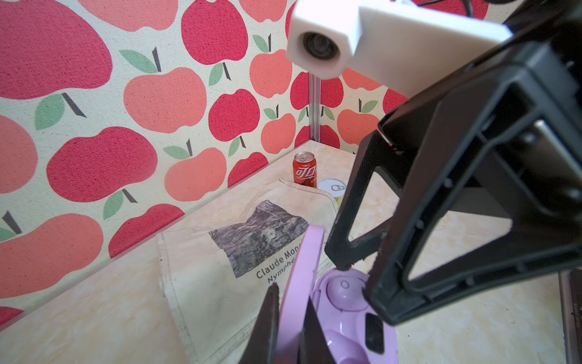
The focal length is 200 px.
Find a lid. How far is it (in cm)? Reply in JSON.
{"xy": [330, 185], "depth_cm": 52.8}
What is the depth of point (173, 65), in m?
0.486
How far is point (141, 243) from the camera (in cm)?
51.7
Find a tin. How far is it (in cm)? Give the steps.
Location: (304, 161)
Endpoints: (293, 170), (316, 169)
Apparent size = sqrt((316 - 293)**2 + (170 - 169)**2) = 23 px
Physical size ~ 6.1 cm
Distance from the camera = focal length * physical size / apparent size = 200 * 6.1 / 23 = 53.0 cm
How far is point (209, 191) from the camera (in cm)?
65.0
